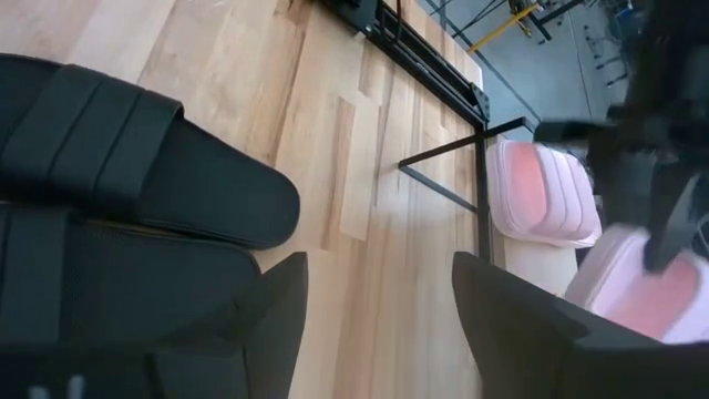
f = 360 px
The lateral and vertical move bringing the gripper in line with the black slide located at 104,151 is 0.16 m to the left and 0.01 m up.
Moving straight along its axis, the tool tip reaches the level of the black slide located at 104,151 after 0.12 m.
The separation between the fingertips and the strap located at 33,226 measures 0.19 m.
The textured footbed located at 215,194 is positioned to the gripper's left.
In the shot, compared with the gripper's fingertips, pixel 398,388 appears lower.
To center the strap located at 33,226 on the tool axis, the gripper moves 0.18 m to the left and 0.02 m down.
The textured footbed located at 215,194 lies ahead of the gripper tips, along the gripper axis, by 0.18 m.
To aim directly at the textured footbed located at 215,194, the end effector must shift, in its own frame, down.
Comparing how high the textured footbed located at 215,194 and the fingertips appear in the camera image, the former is higher.
